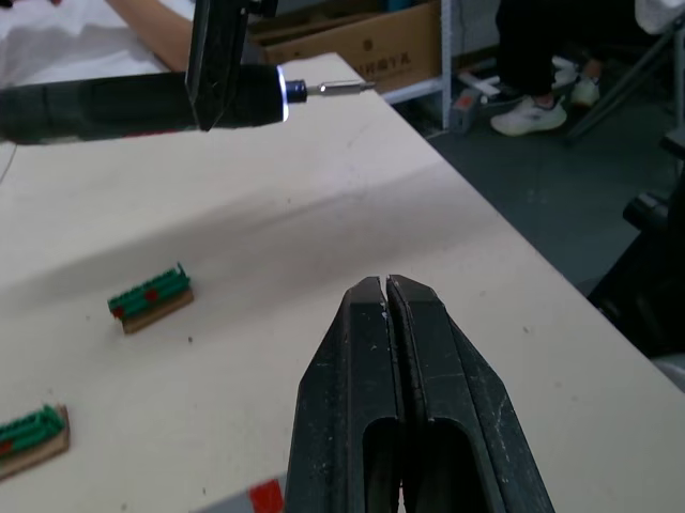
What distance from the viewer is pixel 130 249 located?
314 mm

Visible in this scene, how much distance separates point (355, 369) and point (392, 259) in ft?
0.68

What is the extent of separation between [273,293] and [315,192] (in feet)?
0.34

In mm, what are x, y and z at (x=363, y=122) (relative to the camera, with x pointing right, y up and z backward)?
(18, 127, -403)

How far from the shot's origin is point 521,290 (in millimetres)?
238

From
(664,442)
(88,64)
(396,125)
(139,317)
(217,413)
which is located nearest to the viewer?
(664,442)

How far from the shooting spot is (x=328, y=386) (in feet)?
0.22

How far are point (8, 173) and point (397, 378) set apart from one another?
532mm

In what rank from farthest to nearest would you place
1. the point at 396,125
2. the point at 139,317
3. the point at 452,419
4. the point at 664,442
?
the point at 396,125
the point at 139,317
the point at 664,442
the point at 452,419

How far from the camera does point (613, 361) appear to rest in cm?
20.1

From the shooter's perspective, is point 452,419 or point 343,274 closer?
point 452,419

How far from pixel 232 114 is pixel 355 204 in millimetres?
118

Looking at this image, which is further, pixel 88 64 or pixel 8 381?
pixel 88 64

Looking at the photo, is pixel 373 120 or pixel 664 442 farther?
pixel 373 120

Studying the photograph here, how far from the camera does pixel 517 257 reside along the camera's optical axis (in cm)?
25.6

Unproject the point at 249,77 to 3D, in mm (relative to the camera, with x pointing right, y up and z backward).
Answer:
(-49, 93, -219)

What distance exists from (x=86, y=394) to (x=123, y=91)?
167 millimetres

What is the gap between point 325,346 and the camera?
74 mm

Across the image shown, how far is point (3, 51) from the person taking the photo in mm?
729

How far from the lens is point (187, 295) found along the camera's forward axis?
0.27 m

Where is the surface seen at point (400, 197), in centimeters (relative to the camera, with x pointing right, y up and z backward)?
(4.2, 4.3, -31.4)

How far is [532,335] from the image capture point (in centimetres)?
21.7

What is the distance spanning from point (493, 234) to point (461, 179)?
0.07 metres
